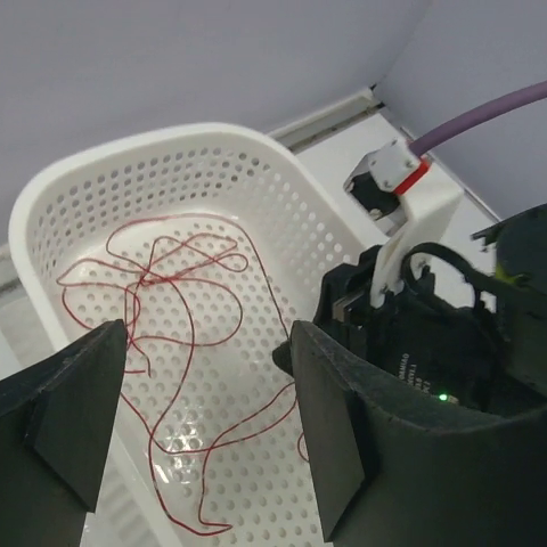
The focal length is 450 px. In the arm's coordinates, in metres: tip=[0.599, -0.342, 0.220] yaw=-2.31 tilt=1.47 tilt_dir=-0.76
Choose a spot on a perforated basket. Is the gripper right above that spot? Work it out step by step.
Perforated basket: pixel (178, 136)
Where the gripper would land: (137, 451)
Offset right in the picture ≈ -0.003 m
Offset up in the picture ≈ 0.216 m
Picture right, in the arm's axes = (cos(yaw), sin(yaw)) = (cos(-2.31), sin(-2.31)) = (-0.674, -0.739)
Picture up, in the arm's axes = (-sin(yaw), cos(yaw)) = (0.739, -0.674)
Move = offset right × picture right + offset up × picture up = -0.003 × (-0.674, -0.739) + 0.216 × (0.739, -0.674) = (0.162, -0.143) m
New position = tip + move = (0.599, -0.342) + (0.162, -0.143) = (0.761, -0.485) m
Length of the move = √(0.162² + (-0.143)²) = 0.216 m
Lined up (within 0.02 m)? 0.216 ≥ 0.02, so no
